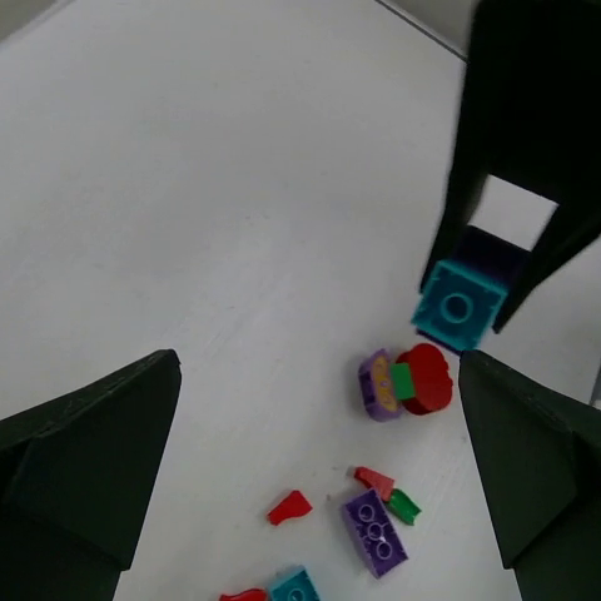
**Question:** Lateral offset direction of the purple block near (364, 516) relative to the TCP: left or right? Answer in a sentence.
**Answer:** The lateral correction needed for the purple block near (364, 516) is to the right.

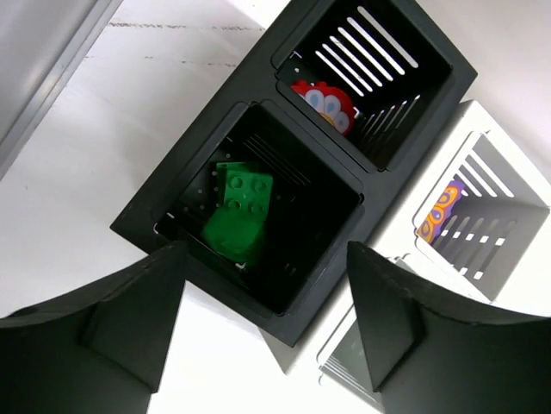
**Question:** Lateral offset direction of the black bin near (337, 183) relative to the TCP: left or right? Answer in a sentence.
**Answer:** The lateral correction needed for the black bin near (337, 183) is to the right.

